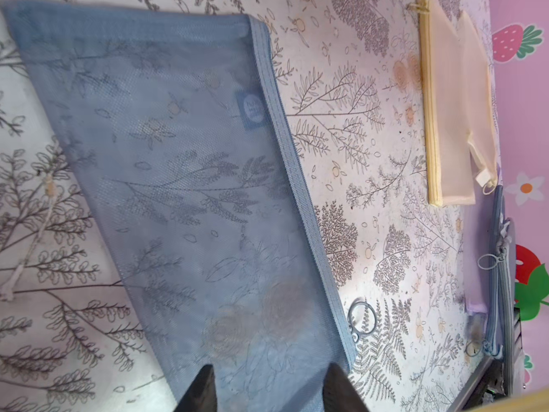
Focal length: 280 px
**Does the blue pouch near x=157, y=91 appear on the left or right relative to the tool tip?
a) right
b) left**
b

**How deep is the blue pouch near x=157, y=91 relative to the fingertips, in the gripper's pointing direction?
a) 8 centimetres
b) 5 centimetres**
a

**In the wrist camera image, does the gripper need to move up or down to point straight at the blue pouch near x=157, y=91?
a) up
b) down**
a

